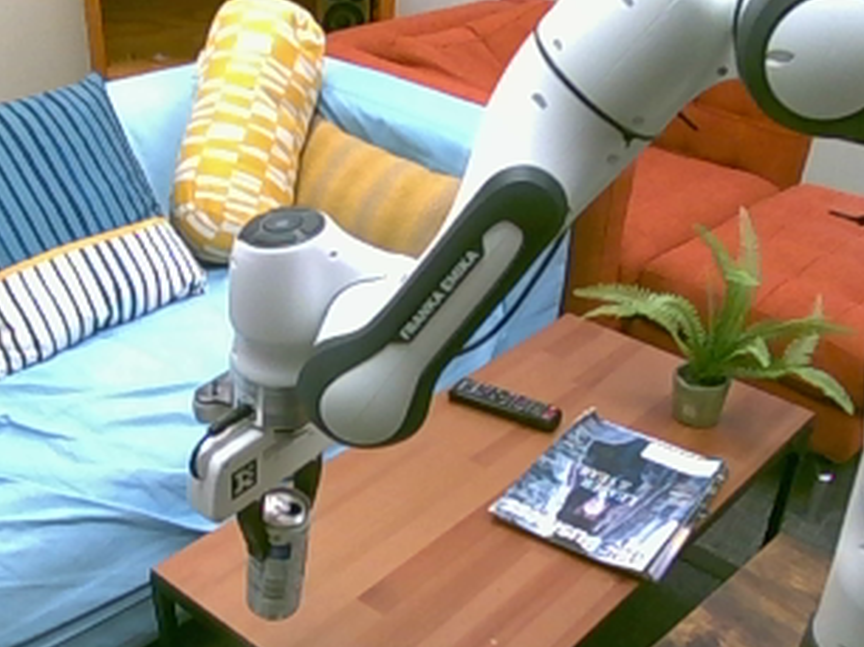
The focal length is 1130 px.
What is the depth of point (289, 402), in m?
0.945
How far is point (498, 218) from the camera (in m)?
0.750
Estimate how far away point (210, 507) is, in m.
0.966
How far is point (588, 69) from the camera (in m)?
0.717
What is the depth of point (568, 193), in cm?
75.5
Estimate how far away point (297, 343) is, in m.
0.908
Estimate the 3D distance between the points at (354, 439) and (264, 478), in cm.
18.0
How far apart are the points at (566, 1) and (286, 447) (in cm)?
44.7
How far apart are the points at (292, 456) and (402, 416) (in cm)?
21.4
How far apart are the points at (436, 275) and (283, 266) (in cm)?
14.6
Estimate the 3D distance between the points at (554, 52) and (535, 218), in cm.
10.6
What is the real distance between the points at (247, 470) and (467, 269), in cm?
30.6
